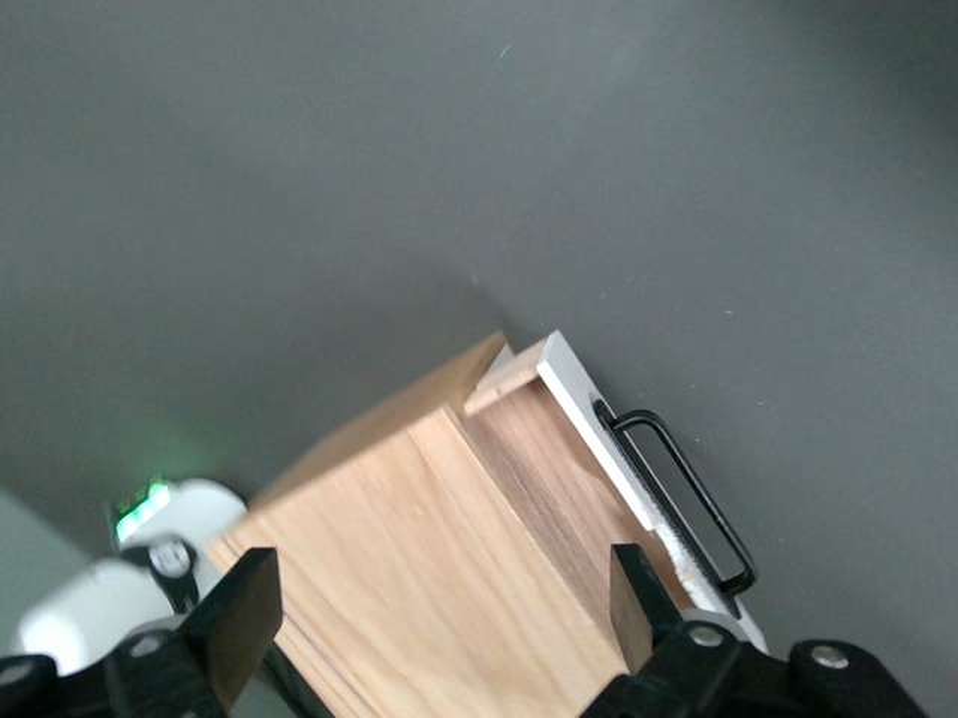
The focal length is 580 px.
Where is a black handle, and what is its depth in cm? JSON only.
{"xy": [617, 425], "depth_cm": 41.3}
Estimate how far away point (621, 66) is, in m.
0.486
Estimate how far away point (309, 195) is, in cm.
58.3
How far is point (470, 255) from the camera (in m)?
0.566
